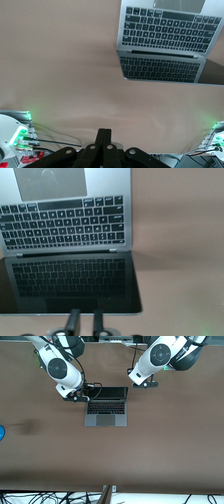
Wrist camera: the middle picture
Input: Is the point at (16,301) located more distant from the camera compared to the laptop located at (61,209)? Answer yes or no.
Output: No.
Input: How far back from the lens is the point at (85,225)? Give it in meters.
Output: 0.391 m.
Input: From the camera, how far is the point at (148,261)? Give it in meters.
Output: 0.434 m.
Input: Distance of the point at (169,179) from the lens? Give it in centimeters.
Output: 35.7 cm.
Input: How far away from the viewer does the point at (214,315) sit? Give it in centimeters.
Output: 50.3 cm.
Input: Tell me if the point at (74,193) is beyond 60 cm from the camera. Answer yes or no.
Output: No.
